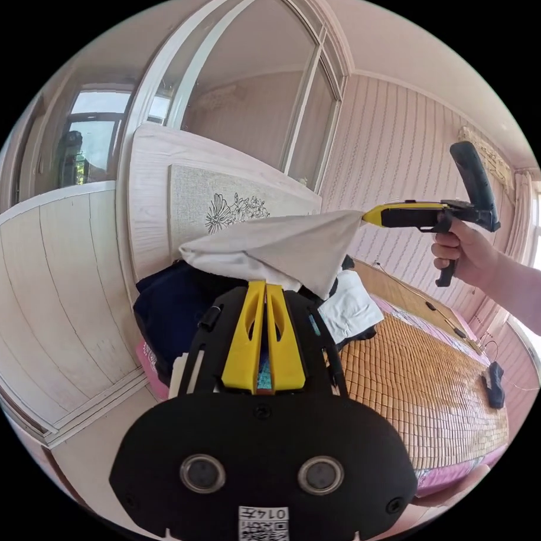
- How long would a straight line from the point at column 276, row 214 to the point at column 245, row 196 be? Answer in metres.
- ~0.319 m
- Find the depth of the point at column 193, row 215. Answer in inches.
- ~19.1 in
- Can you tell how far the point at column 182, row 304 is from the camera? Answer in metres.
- ~0.232 m
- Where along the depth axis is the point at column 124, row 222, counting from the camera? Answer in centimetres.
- ~36.1 cm
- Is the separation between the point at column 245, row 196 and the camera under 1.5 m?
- yes
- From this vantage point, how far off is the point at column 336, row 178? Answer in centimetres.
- ~179.4 cm
